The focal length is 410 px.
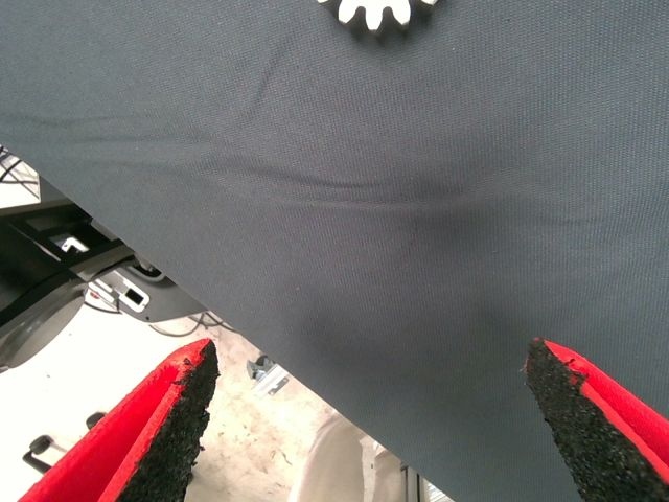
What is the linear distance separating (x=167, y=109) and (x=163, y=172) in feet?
0.081

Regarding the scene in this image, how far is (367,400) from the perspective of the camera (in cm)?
19.4

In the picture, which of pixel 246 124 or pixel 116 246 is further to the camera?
pixel 116 246

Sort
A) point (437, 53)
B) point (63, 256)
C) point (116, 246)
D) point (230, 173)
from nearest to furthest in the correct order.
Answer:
point (437, 53)
point (230, 173)
point (63, 256)
point (116, 246)

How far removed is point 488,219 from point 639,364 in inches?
3.59

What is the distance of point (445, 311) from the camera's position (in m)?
0.168

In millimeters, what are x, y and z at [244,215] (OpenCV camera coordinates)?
(-38, -17, 165)

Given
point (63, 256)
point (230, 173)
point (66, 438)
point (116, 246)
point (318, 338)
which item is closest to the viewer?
point (230, 173)

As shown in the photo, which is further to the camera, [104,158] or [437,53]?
[104,158]

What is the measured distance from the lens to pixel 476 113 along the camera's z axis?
137 mm

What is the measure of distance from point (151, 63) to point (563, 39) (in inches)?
5.52

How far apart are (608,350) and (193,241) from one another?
0.589 feet

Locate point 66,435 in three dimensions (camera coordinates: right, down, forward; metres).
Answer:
(-1.112, 0.725, 1.627)

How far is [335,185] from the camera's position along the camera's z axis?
0.154 m

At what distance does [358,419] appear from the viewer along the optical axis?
0.200m

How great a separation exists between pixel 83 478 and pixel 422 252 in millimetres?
128

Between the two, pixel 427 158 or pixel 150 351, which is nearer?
pixel 427 158

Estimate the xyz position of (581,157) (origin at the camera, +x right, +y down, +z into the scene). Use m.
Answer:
(0.084, -0.035, 0.138)

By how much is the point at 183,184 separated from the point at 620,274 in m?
0.174

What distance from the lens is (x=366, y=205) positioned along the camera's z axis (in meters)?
0.155

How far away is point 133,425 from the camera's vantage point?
0.069m

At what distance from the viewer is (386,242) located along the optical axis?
16.0cm

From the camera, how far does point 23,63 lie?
15.2 cm
